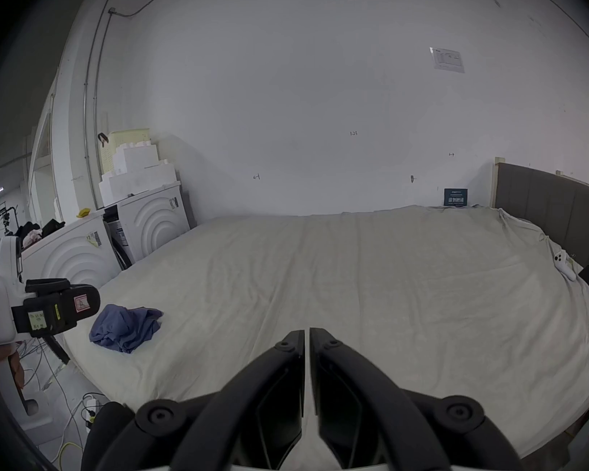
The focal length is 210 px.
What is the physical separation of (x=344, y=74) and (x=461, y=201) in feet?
3.521

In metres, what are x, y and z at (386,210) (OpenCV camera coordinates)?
(0.532, -0.148, 1.109)

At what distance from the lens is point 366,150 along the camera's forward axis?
1093 millimetres

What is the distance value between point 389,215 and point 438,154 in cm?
52.6

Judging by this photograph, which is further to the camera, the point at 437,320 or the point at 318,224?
the point at 318,224

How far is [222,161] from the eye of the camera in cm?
134.6

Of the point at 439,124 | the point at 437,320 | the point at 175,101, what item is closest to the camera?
the point at 437,320

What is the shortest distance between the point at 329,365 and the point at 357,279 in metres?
0.506

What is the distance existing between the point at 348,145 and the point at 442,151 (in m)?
0.586

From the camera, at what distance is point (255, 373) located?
0.205 feet

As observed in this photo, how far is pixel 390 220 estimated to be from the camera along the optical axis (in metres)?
0.926

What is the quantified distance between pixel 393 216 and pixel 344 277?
593mm

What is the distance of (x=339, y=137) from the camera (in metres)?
1.107

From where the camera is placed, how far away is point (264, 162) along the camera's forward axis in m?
1.278

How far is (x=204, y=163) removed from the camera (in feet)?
4.558

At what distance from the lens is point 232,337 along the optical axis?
0.412m

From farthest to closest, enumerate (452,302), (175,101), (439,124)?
(175,101) > (439,124) > (452,302)

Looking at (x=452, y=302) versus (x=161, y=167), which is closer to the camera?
(x=452, y=302)

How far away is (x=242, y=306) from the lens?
511 mm

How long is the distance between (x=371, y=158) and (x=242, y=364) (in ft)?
3.872

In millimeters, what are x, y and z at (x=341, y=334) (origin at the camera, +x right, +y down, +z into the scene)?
(93, 202, 381)

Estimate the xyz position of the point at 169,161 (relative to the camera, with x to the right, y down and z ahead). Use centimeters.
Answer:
(-104.2, -61.8, 145.0)
